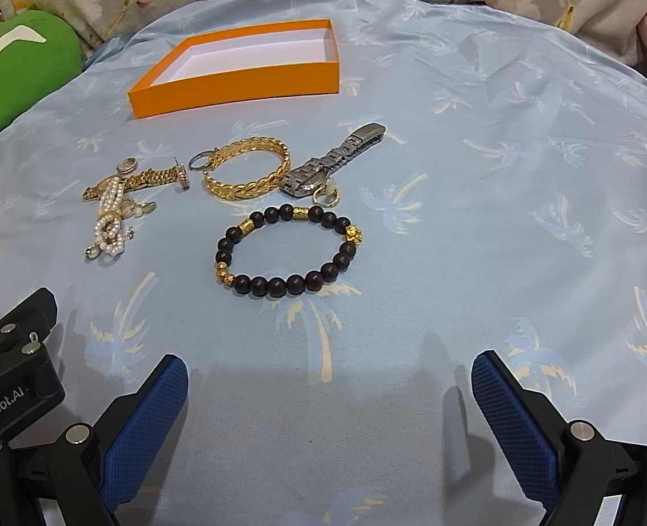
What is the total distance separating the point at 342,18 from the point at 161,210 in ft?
1.317

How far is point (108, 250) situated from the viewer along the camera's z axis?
0.175 meters

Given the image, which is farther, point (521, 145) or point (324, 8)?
point (324, 8)

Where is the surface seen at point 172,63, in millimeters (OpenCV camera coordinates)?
(-192, -252, 369)

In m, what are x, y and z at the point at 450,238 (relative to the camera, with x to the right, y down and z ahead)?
(0.065, -0.013, 0.173)

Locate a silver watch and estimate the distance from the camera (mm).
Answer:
[334, 158], 219 mm

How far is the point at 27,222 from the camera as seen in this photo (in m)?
0.206

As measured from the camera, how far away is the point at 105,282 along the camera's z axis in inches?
6.47

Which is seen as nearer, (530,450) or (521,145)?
(530,450)

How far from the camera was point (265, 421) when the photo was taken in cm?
11.9

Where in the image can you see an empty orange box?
(237, 67)

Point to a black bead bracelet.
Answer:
(288, 248)

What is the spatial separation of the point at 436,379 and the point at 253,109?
0.260m

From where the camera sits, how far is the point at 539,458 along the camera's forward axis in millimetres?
62

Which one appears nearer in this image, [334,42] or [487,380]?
[487,380]

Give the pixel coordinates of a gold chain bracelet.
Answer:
[246,167]

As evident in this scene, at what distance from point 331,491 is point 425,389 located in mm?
52

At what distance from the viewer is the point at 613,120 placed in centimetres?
28.8

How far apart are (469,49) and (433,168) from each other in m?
0.285

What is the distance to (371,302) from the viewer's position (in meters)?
0.151

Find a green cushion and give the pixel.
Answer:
(0, 76)

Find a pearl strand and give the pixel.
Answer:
[108,218]

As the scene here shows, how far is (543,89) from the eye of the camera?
0.966 ft
